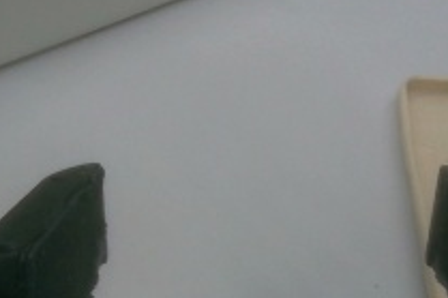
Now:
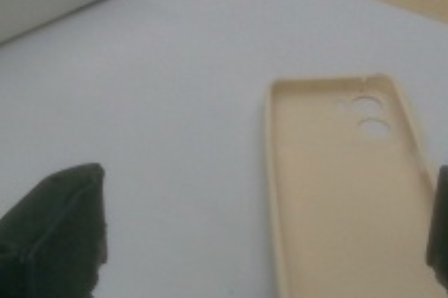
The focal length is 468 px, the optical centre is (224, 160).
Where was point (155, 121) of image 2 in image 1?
[282, 108]
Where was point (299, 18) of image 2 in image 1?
[423, 16]
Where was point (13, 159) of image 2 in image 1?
[144, 133]
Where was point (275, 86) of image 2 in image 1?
[409, 85]
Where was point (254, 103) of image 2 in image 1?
[383, 99]
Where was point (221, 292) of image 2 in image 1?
[366, 286]
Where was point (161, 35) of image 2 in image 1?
[281, 24]
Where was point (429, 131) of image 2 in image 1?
out of view
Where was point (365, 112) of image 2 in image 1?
out of view
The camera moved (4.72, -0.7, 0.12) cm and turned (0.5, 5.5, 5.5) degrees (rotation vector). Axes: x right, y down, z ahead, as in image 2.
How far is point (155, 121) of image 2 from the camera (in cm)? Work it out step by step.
Same point in image 1: (282, 108)
Lens distortion: small
With the camera's turn undone = (282, 108) rotated by (-0.5, -5.5, -5.5) degrees = (232, 109)
Disparity in x = 232 - 155 = 77 px
Pixels from centre = 232 - 224 = 8 px
Depth = (focal length * move right - pixels from centre * move ahead) / disparity = (468 * 4.72 - 8 * 0.12) / 77 = (2208.96 - 0.96) / 77 = 2208 / 77 = 28.7 cm
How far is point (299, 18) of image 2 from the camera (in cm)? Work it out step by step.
Same point in image 1: (423, 16)
Lens distortion: small
With the camera's turn undone = (423, 16) rotated by (-0.5, -5.5, -5.5) degrees = (358, 10)
Disparity in x = 358 - 299 = 59 px
Pixels from centre = 358 - 224 = 134 px
Depth = (focal length * move right - pixels from centre * move ahead) / disparity = (468 * 4.72 - 134 * 0.12) / 59 = (2208.96 - 16.08) / 59 = 2192.88 / 59 = 37.2 cm
